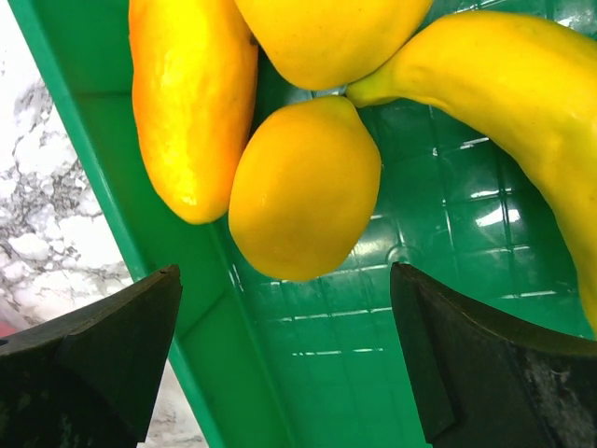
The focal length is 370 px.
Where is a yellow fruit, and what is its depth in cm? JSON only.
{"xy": [305, 187], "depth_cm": 13.7}
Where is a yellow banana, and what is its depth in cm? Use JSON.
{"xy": [515, 75], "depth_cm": 10.3}
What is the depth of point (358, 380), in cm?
23.7
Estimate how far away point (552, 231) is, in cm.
17.4
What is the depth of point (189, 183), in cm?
16.2
